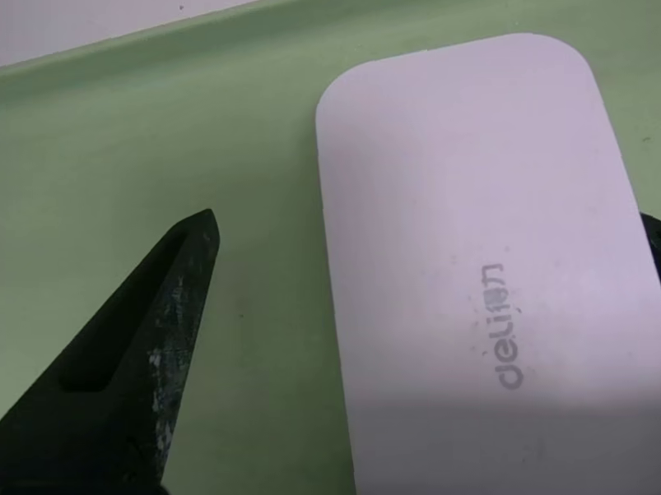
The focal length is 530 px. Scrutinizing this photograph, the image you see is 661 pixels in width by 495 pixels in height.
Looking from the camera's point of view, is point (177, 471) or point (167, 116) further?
point (167, 116)

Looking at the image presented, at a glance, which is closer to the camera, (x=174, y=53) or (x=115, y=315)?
(x=115, y=315)

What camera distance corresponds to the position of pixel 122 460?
0.075 m

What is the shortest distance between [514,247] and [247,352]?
7.2cm

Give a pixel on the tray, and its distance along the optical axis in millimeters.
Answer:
(54, 159), 161 millimeters

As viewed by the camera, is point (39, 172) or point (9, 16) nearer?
point (39, 172)

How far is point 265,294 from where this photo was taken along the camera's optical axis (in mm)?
137

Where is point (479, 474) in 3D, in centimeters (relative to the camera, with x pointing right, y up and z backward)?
(2.4, -3.7, -8.5)

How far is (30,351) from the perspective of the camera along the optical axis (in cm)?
14.8

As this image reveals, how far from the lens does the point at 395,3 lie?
0.148 meters

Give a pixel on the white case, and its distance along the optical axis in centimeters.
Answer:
[489, 274], 9.6 centimeters

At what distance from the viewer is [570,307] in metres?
0.088

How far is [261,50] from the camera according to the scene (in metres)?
0.155

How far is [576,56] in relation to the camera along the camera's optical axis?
107mm

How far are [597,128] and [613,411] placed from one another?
0.054 metres

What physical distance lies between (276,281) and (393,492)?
6.4 centimetres

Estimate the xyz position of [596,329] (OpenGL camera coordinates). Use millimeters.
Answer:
(45, -14, -86)

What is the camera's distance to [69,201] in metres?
0.157

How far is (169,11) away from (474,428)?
0.153m
